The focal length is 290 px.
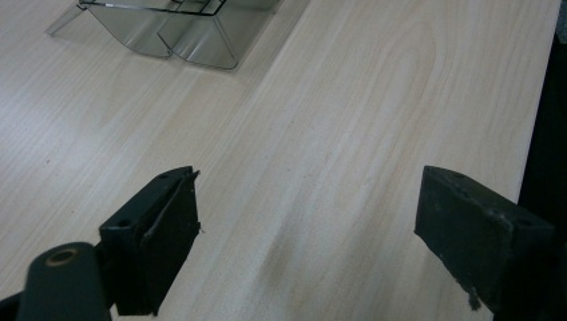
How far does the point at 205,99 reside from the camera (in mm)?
192

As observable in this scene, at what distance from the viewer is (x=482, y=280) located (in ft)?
0.226

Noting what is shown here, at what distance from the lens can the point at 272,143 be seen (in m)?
0.162

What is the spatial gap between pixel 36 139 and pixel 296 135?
0.200 metres

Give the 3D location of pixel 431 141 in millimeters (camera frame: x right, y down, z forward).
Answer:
(72, -10, 140)

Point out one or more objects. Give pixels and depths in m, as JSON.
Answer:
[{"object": "box", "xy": [167, 34], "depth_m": 0.191}]

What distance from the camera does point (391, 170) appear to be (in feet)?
0.455

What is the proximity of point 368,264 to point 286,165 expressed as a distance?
62 millimetres

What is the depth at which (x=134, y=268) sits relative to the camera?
0.212 ft

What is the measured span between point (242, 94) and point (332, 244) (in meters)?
0.108

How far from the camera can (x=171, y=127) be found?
18.8 cm

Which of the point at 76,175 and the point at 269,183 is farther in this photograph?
the point at 76,175

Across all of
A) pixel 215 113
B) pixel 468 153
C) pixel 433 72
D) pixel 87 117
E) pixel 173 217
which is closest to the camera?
pixel 173 217

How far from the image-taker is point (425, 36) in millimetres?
170

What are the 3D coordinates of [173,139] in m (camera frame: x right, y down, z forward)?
(-0.069, -0.013, 0.182)

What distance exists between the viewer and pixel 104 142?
19.7cm

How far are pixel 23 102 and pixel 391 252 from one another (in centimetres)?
30.4

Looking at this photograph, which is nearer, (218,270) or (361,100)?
(218,270)
